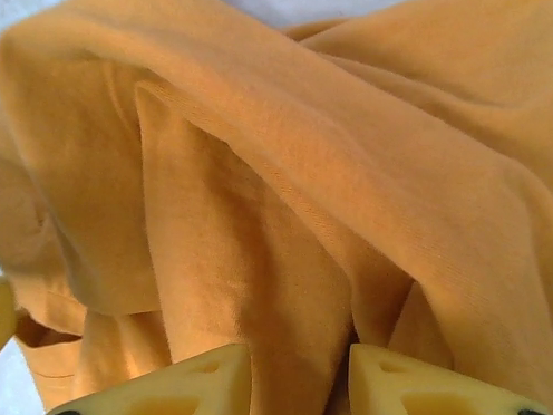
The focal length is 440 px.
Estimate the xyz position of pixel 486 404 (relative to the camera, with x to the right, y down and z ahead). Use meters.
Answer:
(0.032, 0.030, 0.065)

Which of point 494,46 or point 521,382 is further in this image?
point 494,46

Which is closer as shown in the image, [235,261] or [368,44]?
[235,261]

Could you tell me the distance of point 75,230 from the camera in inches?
5.37

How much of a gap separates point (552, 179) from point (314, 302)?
8.0 cm

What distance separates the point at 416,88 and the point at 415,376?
95mm

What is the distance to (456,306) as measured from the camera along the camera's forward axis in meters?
0.082

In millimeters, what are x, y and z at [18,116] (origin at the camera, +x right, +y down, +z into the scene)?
(-70, -25, 120)

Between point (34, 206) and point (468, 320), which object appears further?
point (34, 206)

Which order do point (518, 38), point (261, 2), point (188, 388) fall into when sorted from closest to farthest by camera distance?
point (188, 388), point (518, 38), point (261, 2)

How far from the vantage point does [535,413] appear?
0.203 ft

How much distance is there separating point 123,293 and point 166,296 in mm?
23

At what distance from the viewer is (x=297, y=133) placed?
0.283 feet

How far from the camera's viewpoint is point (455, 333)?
0.272 ft

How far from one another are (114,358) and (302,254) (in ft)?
0.260

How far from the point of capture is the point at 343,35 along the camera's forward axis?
0.511ft

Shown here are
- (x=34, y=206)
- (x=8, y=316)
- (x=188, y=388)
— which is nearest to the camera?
(x=188, y=388)

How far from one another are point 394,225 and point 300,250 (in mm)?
45

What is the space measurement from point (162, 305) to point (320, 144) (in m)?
0.074

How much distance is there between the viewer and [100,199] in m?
0.138

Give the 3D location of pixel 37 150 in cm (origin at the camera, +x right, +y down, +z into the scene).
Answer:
(-6.7, -1.6, 12.6)

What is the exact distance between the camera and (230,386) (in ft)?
0.239

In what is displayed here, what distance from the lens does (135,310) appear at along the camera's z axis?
145mm
